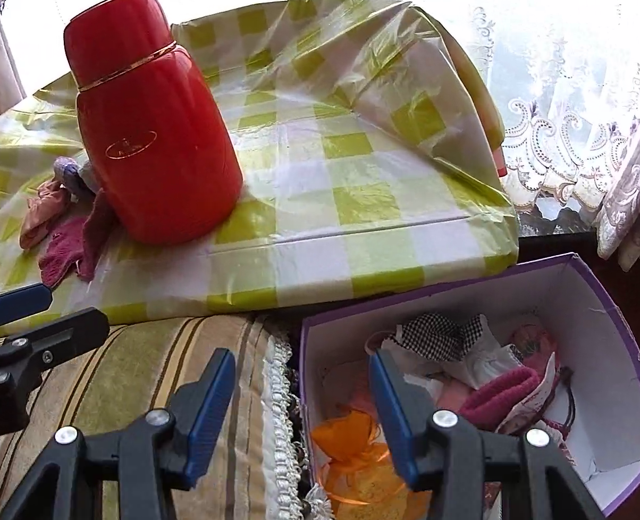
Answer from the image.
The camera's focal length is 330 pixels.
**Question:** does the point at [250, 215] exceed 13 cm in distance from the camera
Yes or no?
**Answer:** Yes.

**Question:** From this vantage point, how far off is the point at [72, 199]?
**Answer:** The distance between the lens and the point at [72, 199] is 37.9 cm.

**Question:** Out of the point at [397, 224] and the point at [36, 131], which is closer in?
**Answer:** For the point at [397, 224] versus the point at [36, 131], closer to the camera is the point at [397, 224].

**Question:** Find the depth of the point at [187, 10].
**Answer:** The point at [187, 10] has a depth from the camera of 53.7 cm.

